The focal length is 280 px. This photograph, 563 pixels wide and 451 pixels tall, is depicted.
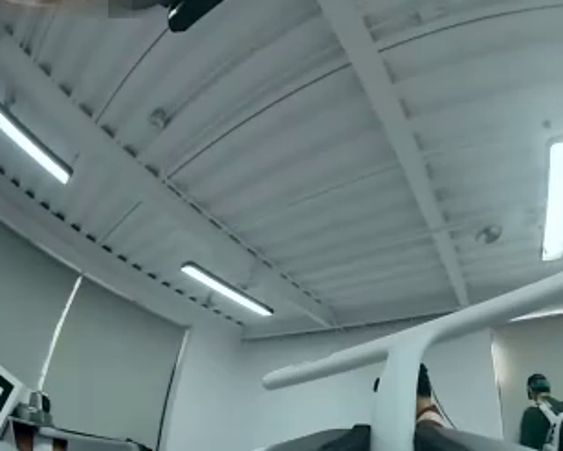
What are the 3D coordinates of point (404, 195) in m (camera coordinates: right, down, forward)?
(0.905, -0.261, 1.987)

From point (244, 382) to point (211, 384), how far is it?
535mm

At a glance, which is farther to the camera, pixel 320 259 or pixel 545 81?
pixel 320 259

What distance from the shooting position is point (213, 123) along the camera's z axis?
1976 mm

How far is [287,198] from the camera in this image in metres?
2.358

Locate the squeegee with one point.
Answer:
(446, 329)

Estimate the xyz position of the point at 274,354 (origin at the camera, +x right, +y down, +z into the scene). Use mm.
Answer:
(-213, 2022, 4242)

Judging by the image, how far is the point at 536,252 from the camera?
1882 millimetres

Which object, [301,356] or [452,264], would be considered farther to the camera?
[301,356]

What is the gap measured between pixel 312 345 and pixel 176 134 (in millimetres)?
3191

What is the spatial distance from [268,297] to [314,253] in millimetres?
1307

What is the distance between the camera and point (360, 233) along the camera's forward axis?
243.7cm

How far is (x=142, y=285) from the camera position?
156.48 inches

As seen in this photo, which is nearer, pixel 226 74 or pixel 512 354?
pixel 226 74

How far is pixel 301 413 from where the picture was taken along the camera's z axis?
128.46 inches

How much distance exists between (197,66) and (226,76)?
19.1 cm

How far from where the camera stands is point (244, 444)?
3.522 m

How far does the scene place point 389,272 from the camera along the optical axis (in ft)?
9.093
